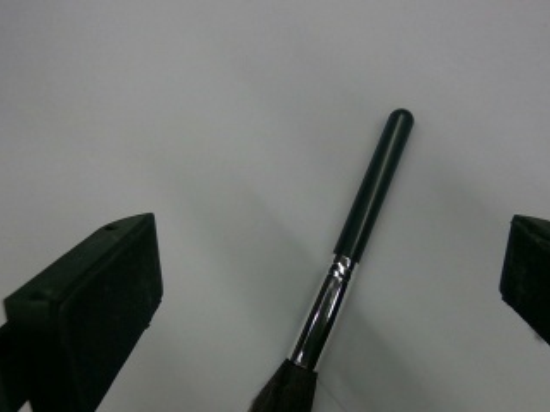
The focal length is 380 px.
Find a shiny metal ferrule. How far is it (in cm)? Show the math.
Location: (305, 356)
Edge pixels: (300, 366), (348, 258)
Span in pixels = sqrt((348 - 300)^2 + (366 - 258)^2) = 118 px
True span: about 4.6 cm
Depth = focal length * true span / span in pixels = 380 * 4.6 / 118 = 14.8 cm
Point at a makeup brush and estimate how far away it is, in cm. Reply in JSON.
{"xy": [287, 392], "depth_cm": 13.9}
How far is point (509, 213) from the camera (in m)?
0.163
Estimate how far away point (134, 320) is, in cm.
8.0
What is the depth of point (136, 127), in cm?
17.9
